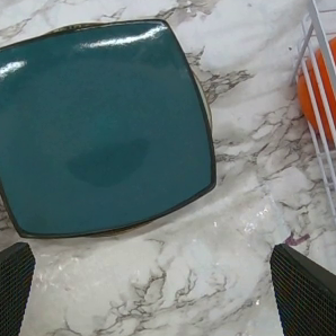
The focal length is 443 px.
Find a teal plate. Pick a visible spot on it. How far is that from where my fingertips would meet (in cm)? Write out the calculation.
Where the fingertips would meet: pixel (150, 254), depth ≈ 14.9 cm
Teal plate: pixel (97, 128), depth ≈ 38.2 cm
Ahead = object depth − fingertip depth = 38.2 − 14.9 = 23.3 cm
Right of the fingertips ≈ -5.6 cm
Down from the fingertips ≈ -7.9 cm
Total distance = √(ahead² + right² + down²) = √(23.3² + (-5.6)² + (-7.9)²) = 25.2 cm
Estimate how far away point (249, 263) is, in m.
0.404
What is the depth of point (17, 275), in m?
0.136
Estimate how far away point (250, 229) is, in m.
0.411
